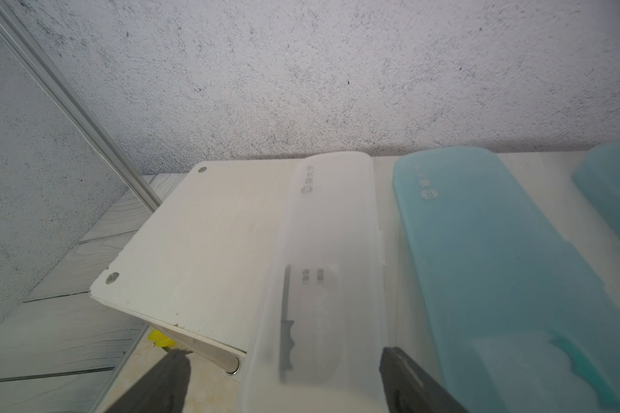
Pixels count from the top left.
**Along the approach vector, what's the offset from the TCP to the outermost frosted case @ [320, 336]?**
3.3 cm

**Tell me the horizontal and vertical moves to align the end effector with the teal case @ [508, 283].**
11.8 cm right and 0.4 cm up

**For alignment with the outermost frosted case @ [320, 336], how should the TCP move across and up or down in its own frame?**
2.0 cm right and 3.4 cm down

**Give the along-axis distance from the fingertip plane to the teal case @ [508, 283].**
3.5 cm

